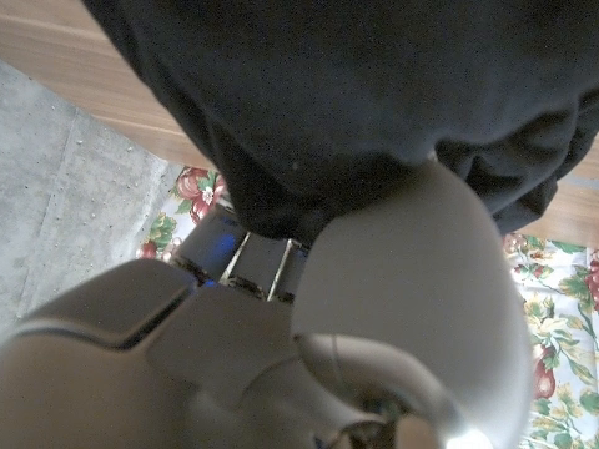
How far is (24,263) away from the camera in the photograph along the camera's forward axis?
0.374 metres

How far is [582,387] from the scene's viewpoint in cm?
42.8

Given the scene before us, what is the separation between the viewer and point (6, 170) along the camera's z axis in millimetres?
340

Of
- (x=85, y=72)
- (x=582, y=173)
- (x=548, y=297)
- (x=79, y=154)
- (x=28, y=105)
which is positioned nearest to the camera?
(x=582, y=173)

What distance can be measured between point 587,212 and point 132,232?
69.6cm

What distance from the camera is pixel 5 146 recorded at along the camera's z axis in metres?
0.335

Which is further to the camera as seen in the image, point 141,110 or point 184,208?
point 184,208

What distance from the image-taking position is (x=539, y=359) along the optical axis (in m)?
0.462

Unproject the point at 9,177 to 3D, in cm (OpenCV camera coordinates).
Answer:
(-31.8, -4.7, 34.4)

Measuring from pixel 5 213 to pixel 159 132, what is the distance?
0.182 metres

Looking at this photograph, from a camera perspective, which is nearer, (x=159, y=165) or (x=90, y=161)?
(x=90, y=161)

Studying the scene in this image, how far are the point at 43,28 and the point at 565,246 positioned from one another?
758mm

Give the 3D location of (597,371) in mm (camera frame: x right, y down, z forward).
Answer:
(520, 237, 425)

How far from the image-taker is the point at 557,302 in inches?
18.41

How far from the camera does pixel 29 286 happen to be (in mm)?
384

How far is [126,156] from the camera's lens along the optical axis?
1.616 ft

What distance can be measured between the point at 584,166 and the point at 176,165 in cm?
60.7

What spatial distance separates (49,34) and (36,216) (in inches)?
8.89

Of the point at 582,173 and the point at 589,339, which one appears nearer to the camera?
the point at 582,173

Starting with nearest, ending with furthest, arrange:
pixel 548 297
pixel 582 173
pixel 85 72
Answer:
pixel 582 173 < pixel 85 72 < pixel 548 297

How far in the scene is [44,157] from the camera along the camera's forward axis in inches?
14.70

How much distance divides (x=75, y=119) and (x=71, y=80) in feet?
0.343

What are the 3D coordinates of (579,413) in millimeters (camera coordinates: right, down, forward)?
(484, 302, 422)
